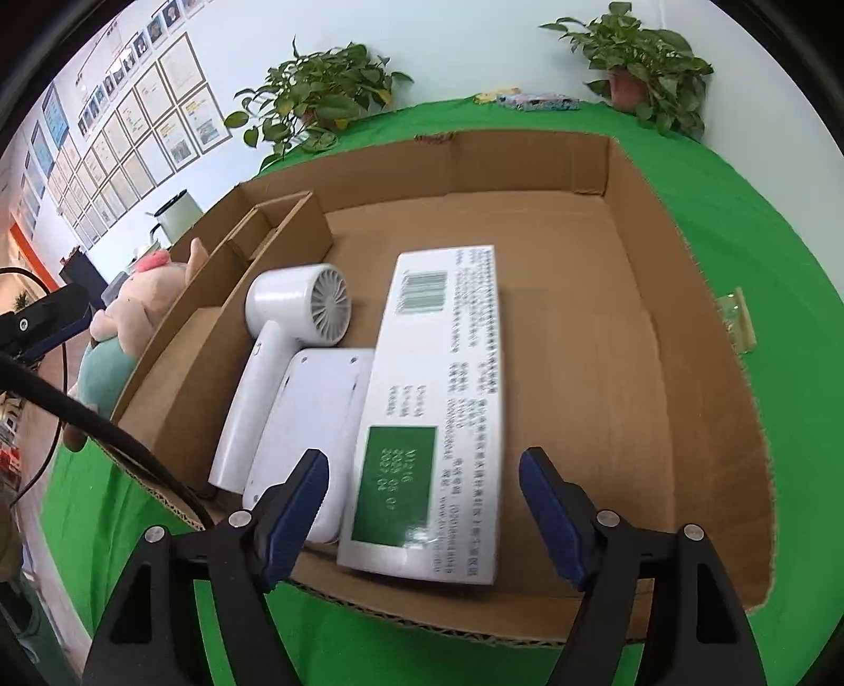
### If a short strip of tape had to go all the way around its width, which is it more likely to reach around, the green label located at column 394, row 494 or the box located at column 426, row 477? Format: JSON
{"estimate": "the green label"}

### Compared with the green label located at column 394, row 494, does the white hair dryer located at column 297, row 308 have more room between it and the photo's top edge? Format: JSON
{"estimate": "no"}

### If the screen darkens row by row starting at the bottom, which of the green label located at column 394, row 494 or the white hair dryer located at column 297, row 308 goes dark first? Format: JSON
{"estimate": "the green label"}

